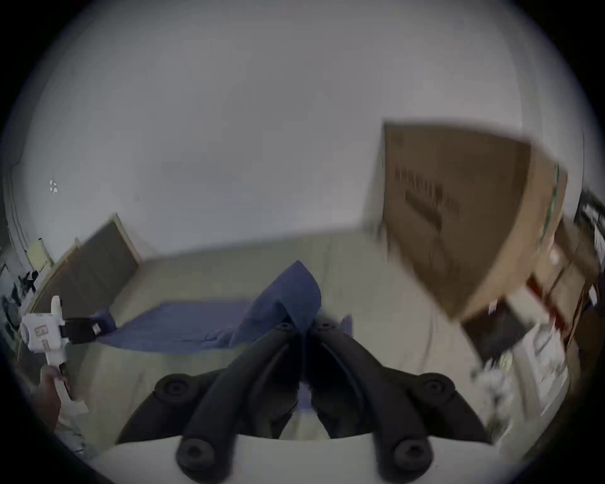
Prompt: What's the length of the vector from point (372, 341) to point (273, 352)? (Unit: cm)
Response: Around 38.8 cm, point to point.

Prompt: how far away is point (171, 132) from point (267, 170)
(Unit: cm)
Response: Around 47.8 cm.

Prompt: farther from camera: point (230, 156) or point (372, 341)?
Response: Point (230, 156), I'd say.

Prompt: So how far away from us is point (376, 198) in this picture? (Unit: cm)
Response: 77.3 cm from the camera.

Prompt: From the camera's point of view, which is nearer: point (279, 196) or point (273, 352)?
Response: Point (273, 352), by the look of it.

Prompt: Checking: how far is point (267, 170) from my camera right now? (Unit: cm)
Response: I'd estimate 68.5 cm.

